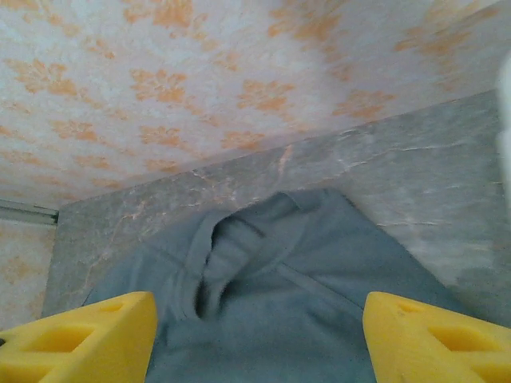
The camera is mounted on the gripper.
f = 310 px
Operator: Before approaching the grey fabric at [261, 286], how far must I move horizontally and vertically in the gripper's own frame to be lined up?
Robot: right: 2 mm / down: 168 mm
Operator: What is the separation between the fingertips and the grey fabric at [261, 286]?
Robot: ~250 mm
